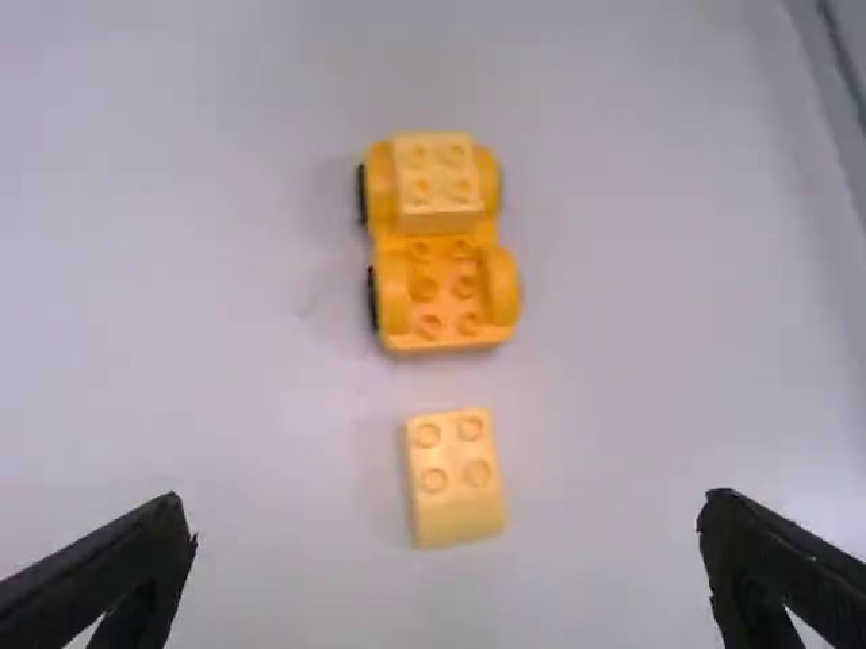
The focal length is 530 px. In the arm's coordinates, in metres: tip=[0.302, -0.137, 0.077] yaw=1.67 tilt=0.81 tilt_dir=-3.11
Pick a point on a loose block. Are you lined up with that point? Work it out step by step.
Loose block: pixel (455, 480)
Going straight down, the gripper lands at: (427, 521)
Error right in the picture ≈ 0.010 m
Error up in the picture ≈ 0.014 m
Picture right, in the arm's axes = (cos(yaw), sin(yaw)) = (cos(1.67), sin(1.67)) = (-0.099, 0.995)
Picture up, in the arm's axes = (-sin(yaw), cos(yaw)) = (-0.995, -0.099)
Move = error right × picture right + error up × picture up = 0.010 × (-0.099, 0.995) + 0.014 × (-0.995, -0.099) = (-0.015, 0.009) m
Goal = tip + move = (0.302, -0.137) + (-0.015, 0.009) = (0.287, -0.128) m
Length of the move = √((-0.015)² + 0.009²) = 0.017 m
Lined up (within 0.02 m)? 0.017 < 0.02, so yes
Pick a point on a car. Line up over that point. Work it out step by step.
Car: pixel (443, 291)
Going straight down, the gripper lands at: (427, 521)
Error right in the picture ≈ 0.006 m
Error up in the picture ≈ 0.087 m
Picture right, in the arm's axes = (cos(yaw), sin(yaw)) = (cos(1.67), sin(1.67)) = (-0.099, 0.995)
Picture up, in the arm's axes = (-sin(yaw), cos(yaw)) = (-0.995, -0.099)
Move = error right × picture right + error up × picture up = 0.006 × (-0.099, 0.995) + 0.087 × (-0.995, -0.099) = (-0.087, -0.003) m
Goal = tip + move = (0.302, -0.137) + (-0.087, -0.003) = (0.215, -0.140) m
Length of the move = √((-0.087)² + (-0.003)²) = 0.087 m
Lined up before moving (within 0.02 m)? 0.087 ≥ 0.02, so no
